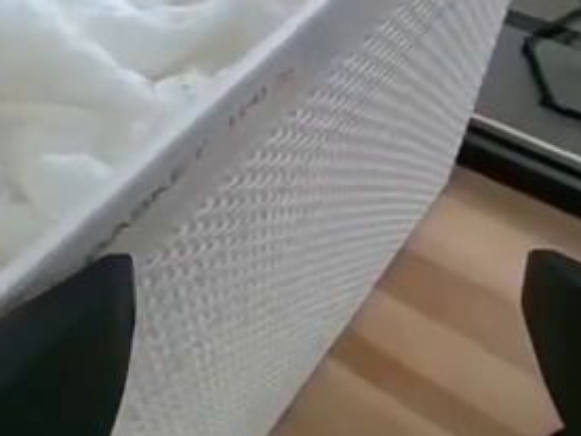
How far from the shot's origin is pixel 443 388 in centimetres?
30.1

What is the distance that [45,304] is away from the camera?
0.084m

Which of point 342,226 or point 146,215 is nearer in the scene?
point 146,215

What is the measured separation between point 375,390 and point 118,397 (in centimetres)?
21.8

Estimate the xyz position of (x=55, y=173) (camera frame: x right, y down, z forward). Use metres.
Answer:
(-0.069, -0.013, 0.199)

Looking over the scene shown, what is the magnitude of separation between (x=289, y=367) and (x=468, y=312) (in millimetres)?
101

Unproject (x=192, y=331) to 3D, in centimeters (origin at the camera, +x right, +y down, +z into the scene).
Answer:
(-2.3, 2.6, 16.1)

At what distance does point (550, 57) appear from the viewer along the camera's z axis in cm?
174.7

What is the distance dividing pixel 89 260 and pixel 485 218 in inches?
10.99

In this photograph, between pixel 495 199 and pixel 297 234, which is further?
pixel 495 199

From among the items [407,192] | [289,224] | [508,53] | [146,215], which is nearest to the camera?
[146,215]

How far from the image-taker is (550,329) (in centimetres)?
9.9

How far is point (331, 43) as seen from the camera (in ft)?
0.459

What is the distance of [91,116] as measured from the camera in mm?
205

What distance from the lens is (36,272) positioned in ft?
0.318

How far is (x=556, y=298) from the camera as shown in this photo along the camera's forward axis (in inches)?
3.81
